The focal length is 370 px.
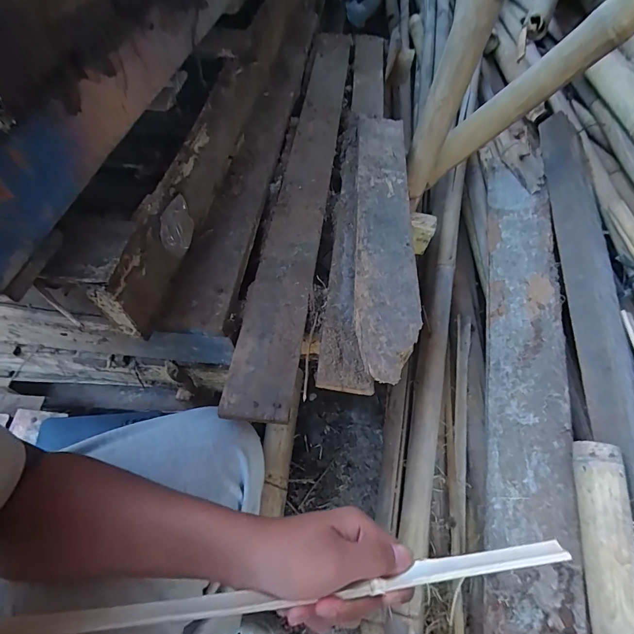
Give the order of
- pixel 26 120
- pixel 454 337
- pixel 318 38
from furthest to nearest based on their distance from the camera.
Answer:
pixel 318 38 → pixel 454 337 → pixel 26 120

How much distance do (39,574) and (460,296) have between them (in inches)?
30.79

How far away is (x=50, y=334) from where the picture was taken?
528 mm

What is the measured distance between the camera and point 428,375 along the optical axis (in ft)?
2.04

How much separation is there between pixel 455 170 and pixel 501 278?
29.3 cm

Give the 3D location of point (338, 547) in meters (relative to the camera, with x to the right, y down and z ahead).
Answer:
(0.015, 0.163, 0.262)

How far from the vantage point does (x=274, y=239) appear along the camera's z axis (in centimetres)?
54.8

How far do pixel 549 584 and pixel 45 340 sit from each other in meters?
0.77

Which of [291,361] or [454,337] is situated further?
[454,337]

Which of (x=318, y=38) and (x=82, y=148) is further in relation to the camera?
(x=318, y=38)

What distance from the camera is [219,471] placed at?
408 millimetres

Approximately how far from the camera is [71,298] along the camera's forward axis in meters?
0.41

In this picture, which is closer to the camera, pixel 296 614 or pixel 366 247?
pixel 296 614

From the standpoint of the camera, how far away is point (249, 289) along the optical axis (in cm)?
50.3

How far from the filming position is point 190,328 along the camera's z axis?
17.94 inches

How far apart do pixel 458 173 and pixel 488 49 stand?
77.6cm

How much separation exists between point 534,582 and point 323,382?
15.59 inches

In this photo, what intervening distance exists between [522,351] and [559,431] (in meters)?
0.14

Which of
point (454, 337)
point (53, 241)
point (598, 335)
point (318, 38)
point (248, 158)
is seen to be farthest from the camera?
point (318, 38)

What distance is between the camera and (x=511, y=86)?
0.70 metres

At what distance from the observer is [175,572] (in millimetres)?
294

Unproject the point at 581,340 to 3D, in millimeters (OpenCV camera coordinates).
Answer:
(417, 36, 584)

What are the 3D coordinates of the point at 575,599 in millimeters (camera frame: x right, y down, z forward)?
(325, 355, 466)
